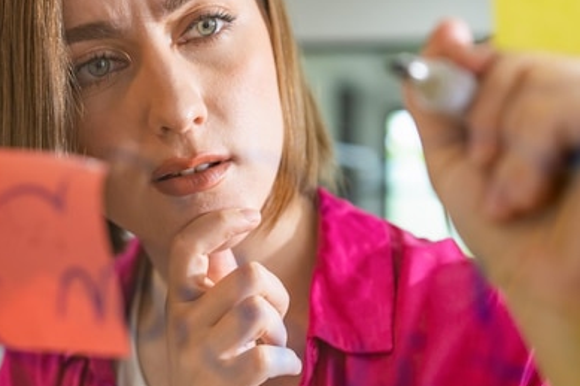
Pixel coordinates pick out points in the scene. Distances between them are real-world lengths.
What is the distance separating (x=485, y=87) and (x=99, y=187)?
21cm

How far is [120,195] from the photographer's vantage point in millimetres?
481

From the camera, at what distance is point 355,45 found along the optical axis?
483 millimetres

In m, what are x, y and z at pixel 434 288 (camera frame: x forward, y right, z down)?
(0.49, 0.08, 0.05)

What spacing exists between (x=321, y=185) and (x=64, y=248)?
0.15 meters

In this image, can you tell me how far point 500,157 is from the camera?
15.9 inches

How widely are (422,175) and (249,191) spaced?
9 cm

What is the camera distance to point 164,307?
507mm

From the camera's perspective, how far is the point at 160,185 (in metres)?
0.48

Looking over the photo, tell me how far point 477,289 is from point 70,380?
25 centimetres

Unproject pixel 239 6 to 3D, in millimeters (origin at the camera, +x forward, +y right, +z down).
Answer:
(479, -28, -102)

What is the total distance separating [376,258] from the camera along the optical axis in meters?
0.50

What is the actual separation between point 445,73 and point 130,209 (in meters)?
0.19

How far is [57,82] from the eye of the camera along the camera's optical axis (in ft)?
1.54

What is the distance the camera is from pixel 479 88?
0.40 m

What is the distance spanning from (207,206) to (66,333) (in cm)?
10

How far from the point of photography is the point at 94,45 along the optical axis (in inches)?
18.3

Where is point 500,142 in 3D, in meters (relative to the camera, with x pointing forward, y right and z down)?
(0.40, 0.09, -0.02)
